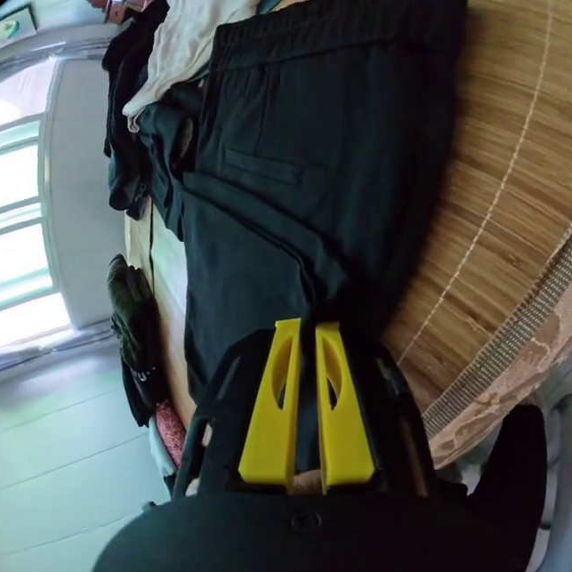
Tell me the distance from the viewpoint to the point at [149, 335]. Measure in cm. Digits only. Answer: 71.3
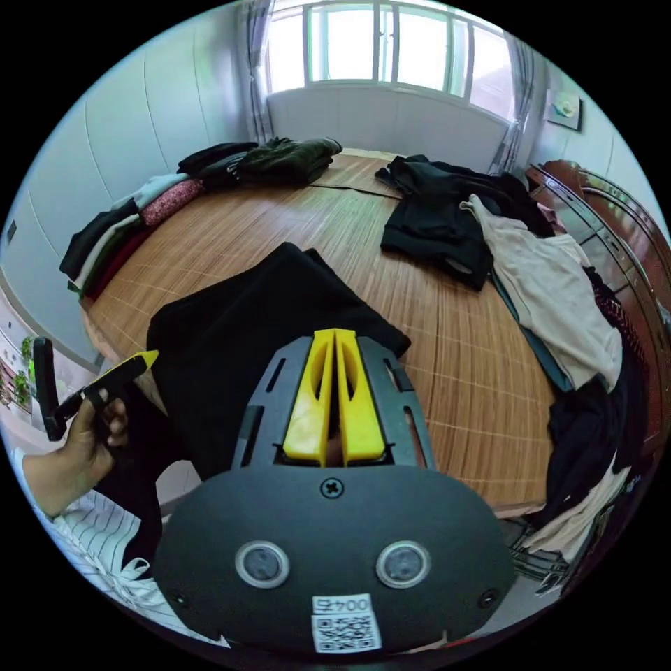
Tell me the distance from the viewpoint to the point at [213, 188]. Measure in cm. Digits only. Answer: 55.7
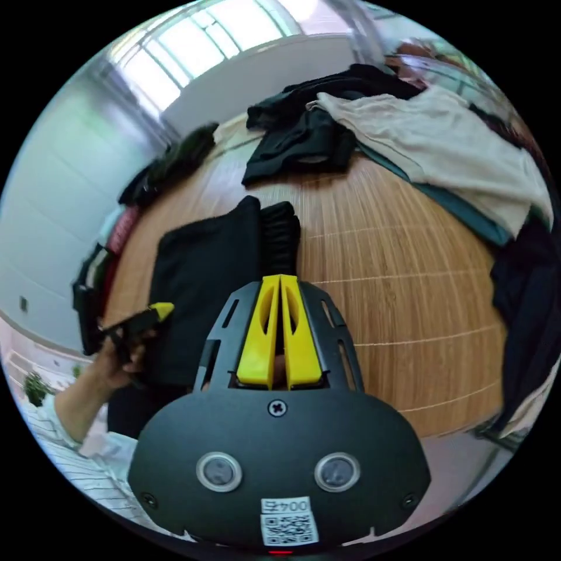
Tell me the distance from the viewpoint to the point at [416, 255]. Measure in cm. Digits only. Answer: 13.8
